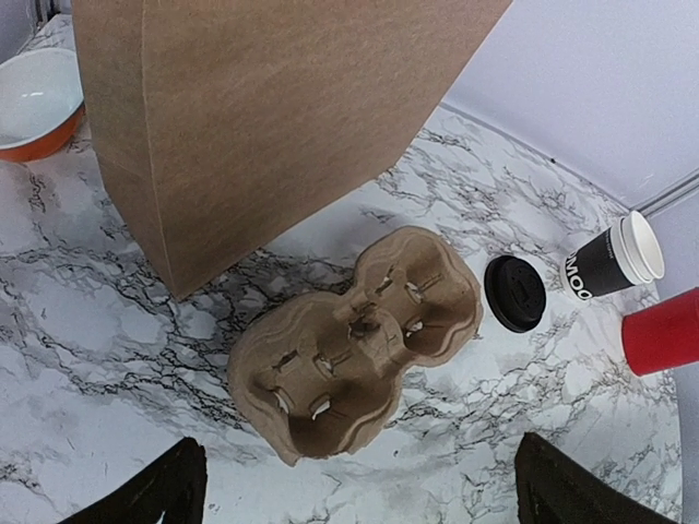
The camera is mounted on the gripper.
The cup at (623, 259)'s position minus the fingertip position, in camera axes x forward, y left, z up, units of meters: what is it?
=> (0.254, -0.305, 0.065)
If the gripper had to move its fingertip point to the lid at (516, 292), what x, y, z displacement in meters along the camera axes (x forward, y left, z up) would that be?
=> (0.272, -0.168, 0.029)
